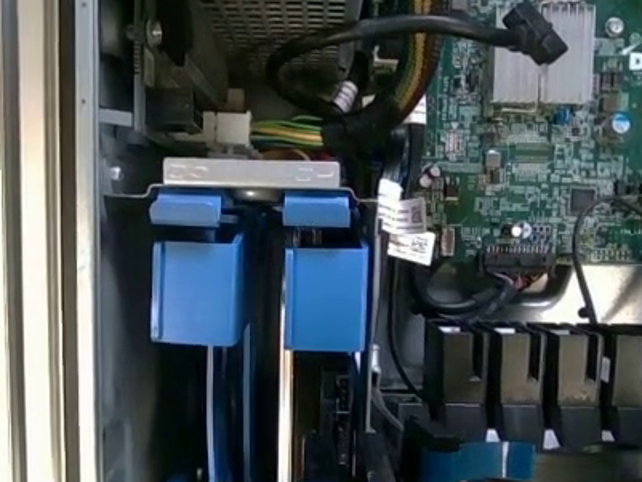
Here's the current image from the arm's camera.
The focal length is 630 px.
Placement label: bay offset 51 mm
Query: Can you tell me whether the surface at (298, 154) or the surface at (248, 335) is closer to the camera?
Result: The surface at (248, 335).
Query: What's the camera's distance to the surface at (136, 108)? Measure in cm.
Result: 17 centimetres.
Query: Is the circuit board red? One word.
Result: No
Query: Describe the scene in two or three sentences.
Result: This is a view inside an open computer or server chassis. Two blue plastic pieces sit below a metal bracket on the left, with bundled cables above them. A green circuit board with a silver heatsink is at the upper right, and a row of black parts is at the lower right.
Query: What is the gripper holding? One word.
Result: Nothing
Query: Which of these two is further from the camera: the point at (327, 300), the surface at (412, 12)?
Result: The surface at (412, 12).
Query: Distance of the surface at (258, 433) from the lens? Measure in cm.
Result: 21 centimetres.
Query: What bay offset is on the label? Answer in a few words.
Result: 51 mm
